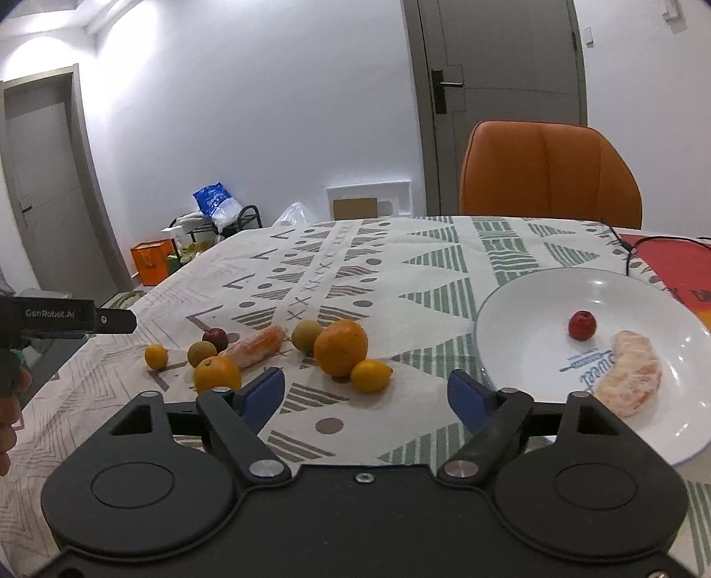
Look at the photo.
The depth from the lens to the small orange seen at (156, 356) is 27 cm.
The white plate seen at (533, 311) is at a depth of 25 cm.
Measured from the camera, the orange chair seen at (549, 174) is 67 cm away.
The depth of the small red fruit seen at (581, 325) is 22 cm.
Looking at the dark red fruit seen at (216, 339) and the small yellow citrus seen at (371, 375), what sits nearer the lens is the small yellow citrus.
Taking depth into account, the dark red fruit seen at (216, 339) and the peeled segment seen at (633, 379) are 34 cm apart.
